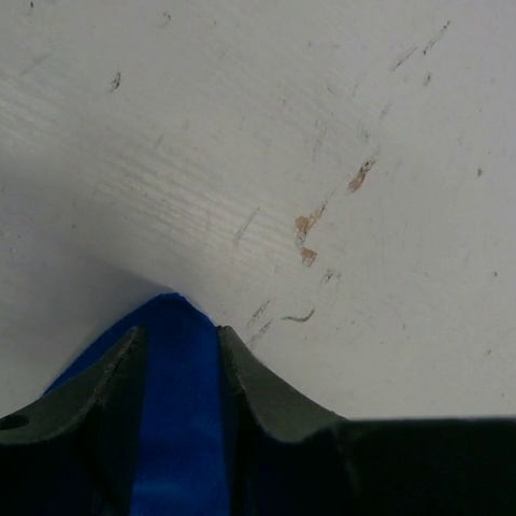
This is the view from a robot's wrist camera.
Estimate the camera's range to the blue towel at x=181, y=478.
Looks like 17.4cm.
